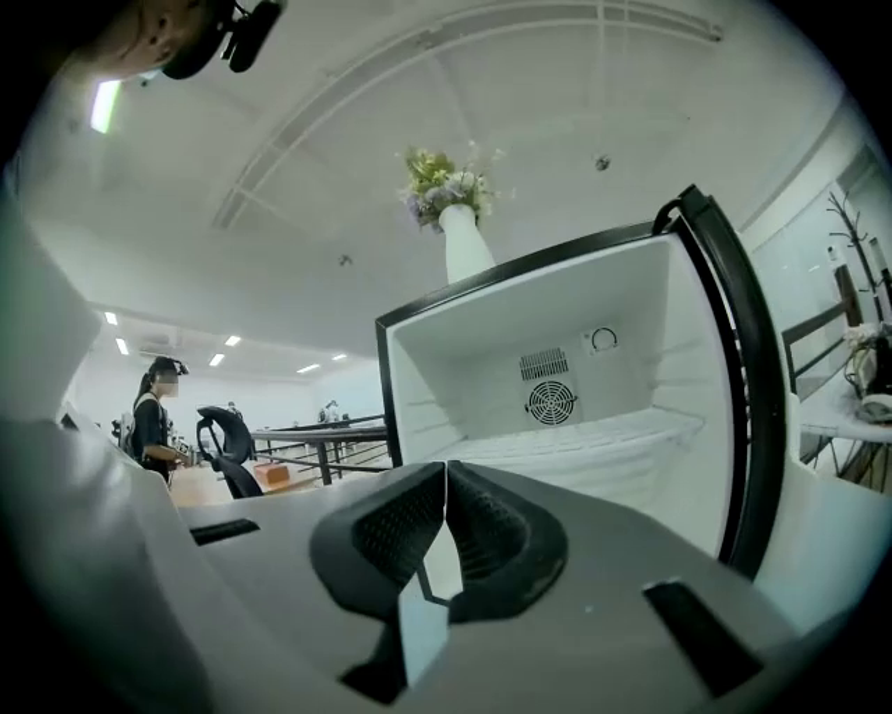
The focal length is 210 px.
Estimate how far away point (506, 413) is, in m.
0.40
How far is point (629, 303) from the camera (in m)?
0.26
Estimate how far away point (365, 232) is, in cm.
243.2
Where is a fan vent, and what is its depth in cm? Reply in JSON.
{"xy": [551, 403], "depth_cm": 36.1}
